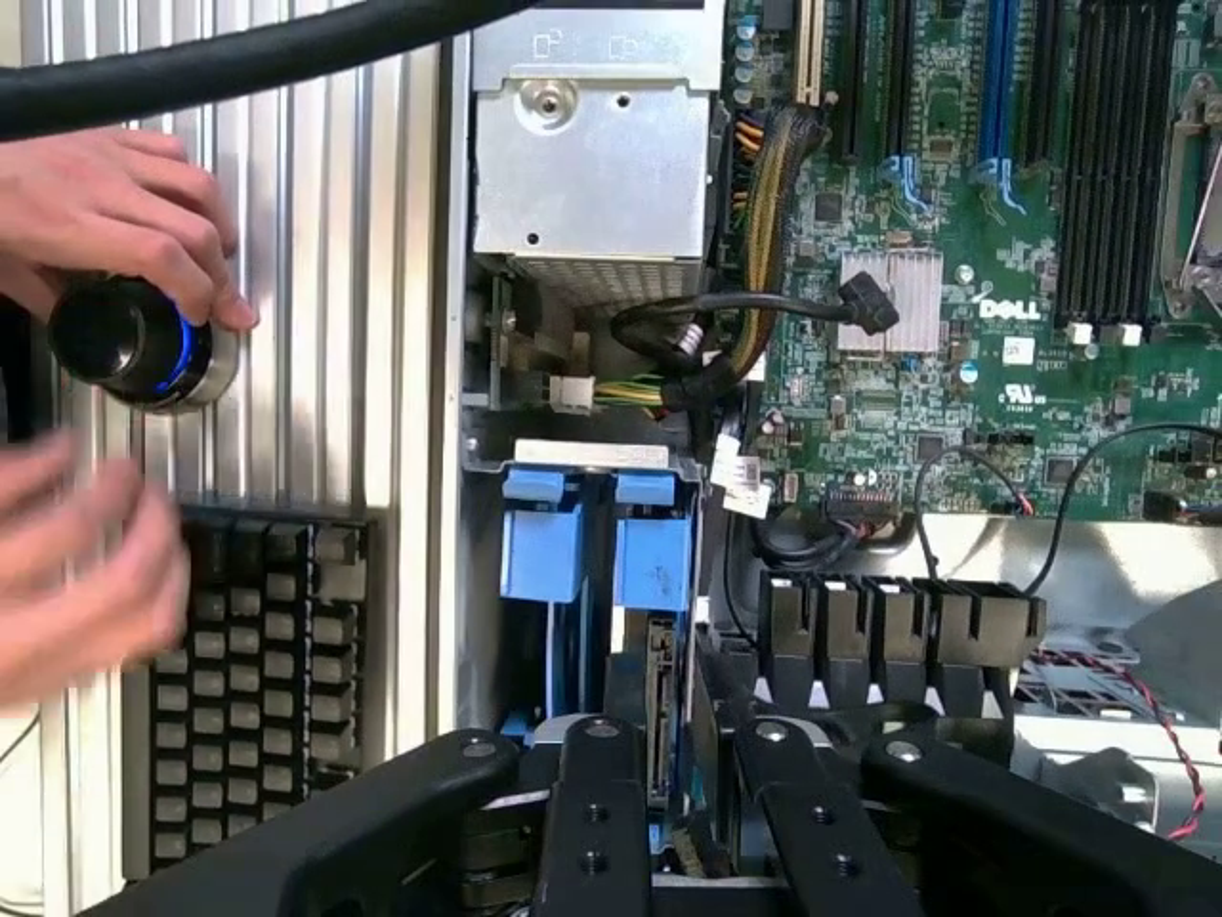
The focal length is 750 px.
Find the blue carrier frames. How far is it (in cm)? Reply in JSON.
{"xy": [573, 554], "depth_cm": 22.0}
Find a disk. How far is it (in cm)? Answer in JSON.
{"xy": [665, 698], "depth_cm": 22.4}
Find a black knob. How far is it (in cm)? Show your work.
Location: (119, 341)
Opposite edges: (113, 397), (168, 299)
Span in the image = sqrt((168 - 113)^2 + (397 - 299)^2) = 112 px
Real span ≈ 5.4 cm
Depth = focal length * real span / span in the image = 750 * 5.4 / 112 = 36.2 cm
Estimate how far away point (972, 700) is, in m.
0.27
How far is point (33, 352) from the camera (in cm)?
39.4
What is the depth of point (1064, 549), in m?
0.35
